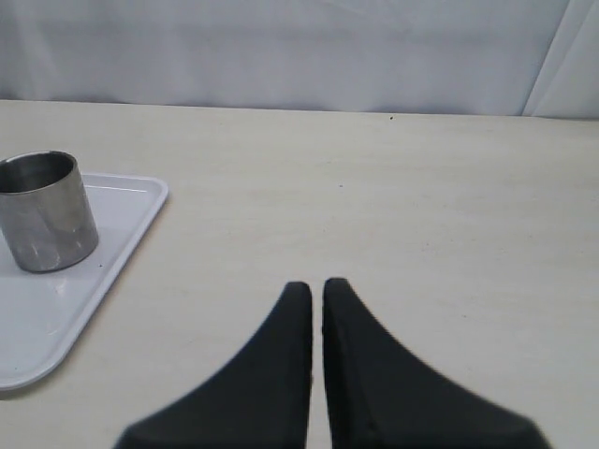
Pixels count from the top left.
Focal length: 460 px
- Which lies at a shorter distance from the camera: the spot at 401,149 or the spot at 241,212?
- the spot at 241,212
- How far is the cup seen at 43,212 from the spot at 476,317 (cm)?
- 35.2 centimeters
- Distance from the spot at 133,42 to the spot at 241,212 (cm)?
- 33.1 centimeters
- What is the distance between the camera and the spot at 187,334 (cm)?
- 34.4 centimeters
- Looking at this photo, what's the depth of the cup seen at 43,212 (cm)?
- 36.9 centimeters
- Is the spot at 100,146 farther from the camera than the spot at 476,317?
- yes
